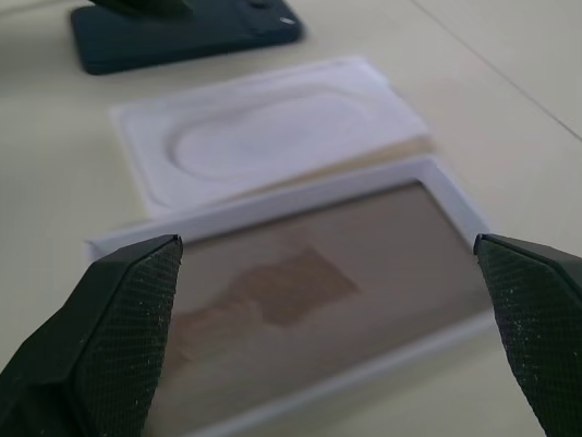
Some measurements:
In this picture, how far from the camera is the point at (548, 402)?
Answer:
approximately 7.3 centimetres
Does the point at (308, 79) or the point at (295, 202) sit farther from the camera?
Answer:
the point at (308, 79)
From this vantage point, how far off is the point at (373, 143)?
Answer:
approximately 25.5 centimetres
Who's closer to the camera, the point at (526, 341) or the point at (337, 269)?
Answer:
the point at (526, 341)
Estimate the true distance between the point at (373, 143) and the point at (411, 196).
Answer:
approximately 4.4 centimetres
